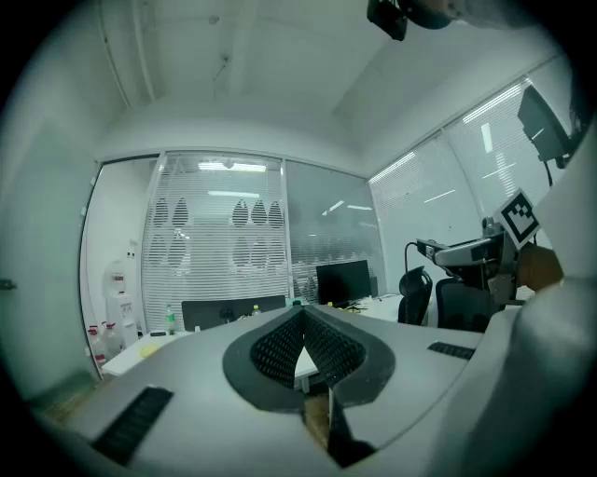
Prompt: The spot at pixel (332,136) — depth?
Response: 174.7 cm.

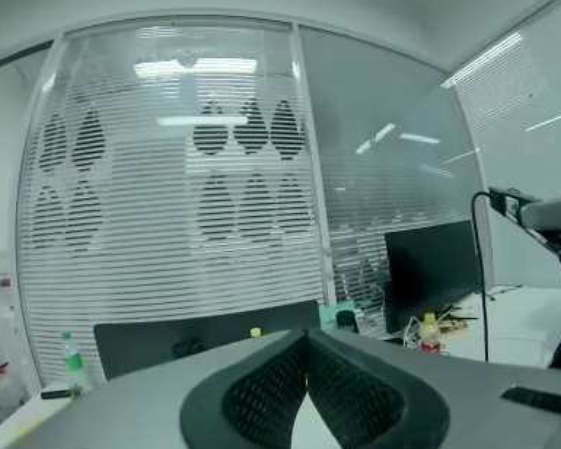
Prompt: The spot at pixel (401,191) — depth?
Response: 97.5 cm.

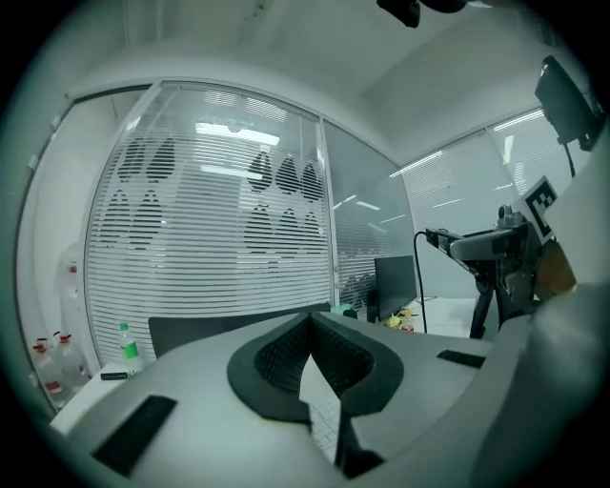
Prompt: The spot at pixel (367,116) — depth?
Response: 138.0 cm.

